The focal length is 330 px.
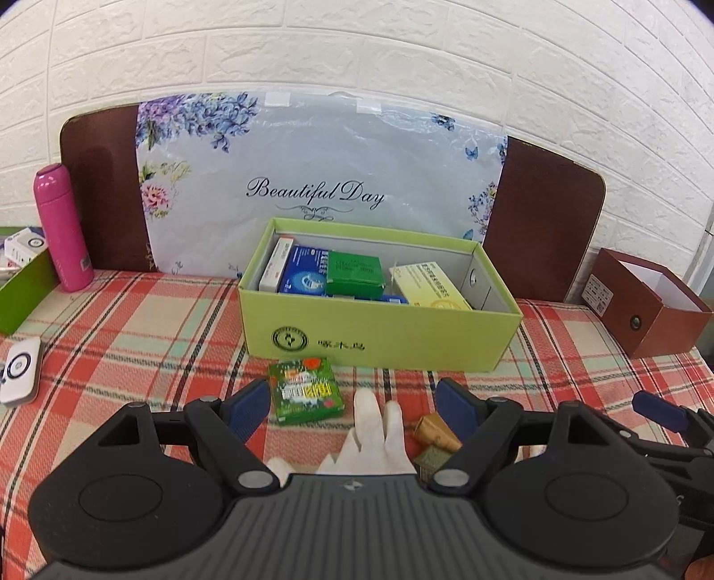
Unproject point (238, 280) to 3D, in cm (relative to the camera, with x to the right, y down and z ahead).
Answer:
(-15.9, -3.0, 44.6)

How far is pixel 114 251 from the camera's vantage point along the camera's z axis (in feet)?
1.368

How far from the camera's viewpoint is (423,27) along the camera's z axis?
0.293 metres

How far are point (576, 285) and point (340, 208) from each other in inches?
17.84

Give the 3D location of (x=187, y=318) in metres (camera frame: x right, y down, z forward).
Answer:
(-0.199, 0.020, 0.364)

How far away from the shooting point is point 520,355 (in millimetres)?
385

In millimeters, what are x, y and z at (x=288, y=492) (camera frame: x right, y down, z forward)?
(-12, 37, 56)

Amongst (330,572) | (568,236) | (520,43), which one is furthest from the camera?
(568,236)

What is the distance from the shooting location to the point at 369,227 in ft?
1.349

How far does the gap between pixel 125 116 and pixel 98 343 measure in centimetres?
29.2

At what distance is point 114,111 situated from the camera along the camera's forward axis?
30.1 centimetres

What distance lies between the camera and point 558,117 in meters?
0.354

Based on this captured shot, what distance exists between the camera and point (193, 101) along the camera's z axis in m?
0.313

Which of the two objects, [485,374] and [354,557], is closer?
[354,557]

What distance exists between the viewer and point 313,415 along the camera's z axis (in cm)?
27.6

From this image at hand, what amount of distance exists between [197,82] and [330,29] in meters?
0.176

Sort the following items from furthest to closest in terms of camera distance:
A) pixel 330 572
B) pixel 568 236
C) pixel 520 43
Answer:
pixel 568 236, pixel 520 43, pixel 330 572

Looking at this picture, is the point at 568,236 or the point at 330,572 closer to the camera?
the point at 330,572

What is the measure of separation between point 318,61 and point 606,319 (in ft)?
1.936

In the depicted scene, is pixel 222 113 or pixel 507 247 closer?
pixel 222 113

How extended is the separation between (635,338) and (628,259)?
204 millimetres

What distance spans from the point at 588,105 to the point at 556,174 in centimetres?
13.7

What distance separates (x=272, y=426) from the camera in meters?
0.274
